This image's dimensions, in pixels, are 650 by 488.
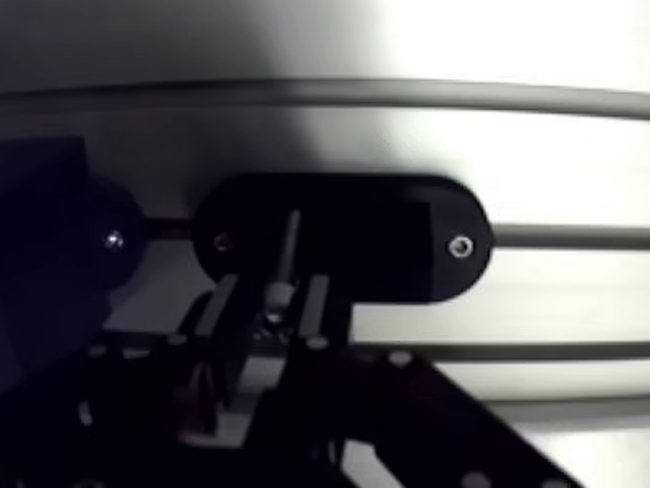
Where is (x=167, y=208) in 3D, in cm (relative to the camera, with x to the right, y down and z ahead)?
(-5.8, -1.3, 22.3)

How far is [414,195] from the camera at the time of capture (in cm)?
20.2

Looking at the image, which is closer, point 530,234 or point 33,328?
point 33,328

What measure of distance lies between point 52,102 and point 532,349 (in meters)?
0.212

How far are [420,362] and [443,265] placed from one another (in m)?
0.081

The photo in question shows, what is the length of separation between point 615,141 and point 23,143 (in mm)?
213

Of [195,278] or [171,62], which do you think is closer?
[171,62]

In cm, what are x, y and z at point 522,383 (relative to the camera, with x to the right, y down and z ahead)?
(8.0, 5.7, 24.0)

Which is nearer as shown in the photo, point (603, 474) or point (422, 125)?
point (422, 125)

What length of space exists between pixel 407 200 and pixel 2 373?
0.144 metres

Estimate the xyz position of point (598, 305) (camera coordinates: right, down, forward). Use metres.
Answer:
(0.105, 0.024, 0.222)

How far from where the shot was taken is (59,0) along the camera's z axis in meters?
0.195

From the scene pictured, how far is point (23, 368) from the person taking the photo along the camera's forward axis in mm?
177

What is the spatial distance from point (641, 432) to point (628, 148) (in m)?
0.124

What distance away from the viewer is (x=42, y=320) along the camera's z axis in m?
0.189

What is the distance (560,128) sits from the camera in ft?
0.645

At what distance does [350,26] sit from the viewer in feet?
0.625

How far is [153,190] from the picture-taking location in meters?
0.221

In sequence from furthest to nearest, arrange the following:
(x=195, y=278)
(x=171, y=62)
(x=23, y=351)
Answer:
(x=195, y=278) → (x=171, y=62) → (x=23, y=351)

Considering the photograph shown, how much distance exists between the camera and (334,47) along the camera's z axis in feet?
0.635

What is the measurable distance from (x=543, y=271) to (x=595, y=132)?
5.5 centimetres

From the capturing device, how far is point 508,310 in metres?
0.226

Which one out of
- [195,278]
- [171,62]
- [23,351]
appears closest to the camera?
[23,351]
